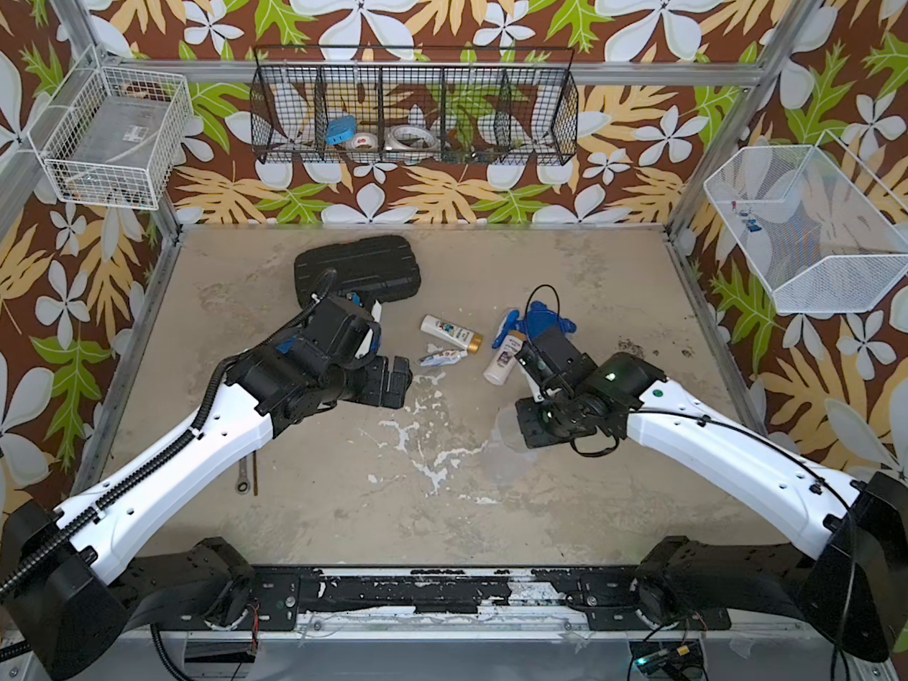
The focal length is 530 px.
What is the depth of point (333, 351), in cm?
58.3
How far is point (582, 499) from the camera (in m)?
0.85
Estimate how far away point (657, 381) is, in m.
0.56
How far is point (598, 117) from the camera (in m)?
1.05
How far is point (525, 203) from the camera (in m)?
1.22
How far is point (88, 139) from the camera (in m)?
0.87
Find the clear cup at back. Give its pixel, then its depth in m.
(484, 264), 1.149 m
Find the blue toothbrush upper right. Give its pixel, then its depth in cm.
(511, 323), 105.6 cm
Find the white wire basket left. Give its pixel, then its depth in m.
(115, 136), 0.871 m
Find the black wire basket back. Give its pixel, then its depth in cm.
(465, 106), 99.3 cm
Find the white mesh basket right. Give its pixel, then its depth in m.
(825, 236), 0.824 m
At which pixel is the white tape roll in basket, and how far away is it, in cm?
(407, 134), 100.3 cm
